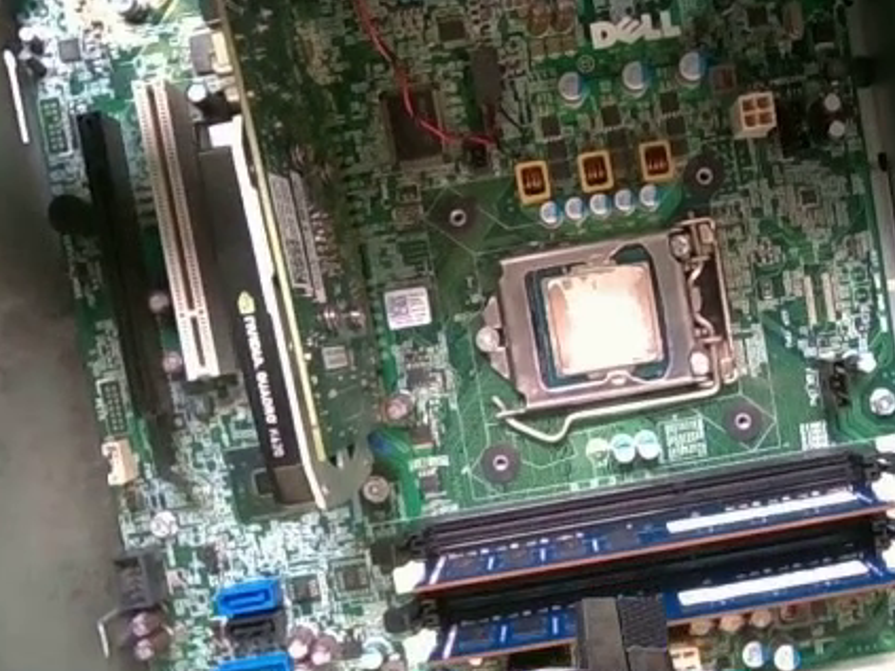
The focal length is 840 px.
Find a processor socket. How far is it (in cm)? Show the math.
Position in the image: (616, 320)
Edges: (488, 357), (726, 308)
Size in the image = √((726 - 488)² + (357 - 308)²) = 243 px
Real size ≈ 7.4 cm
Distance = focal length · real size / size in the image = 840 · 7.4 / 243 = 25.6 cm
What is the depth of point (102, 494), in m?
0.254
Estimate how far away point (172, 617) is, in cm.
25.9
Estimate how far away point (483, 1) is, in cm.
25.0
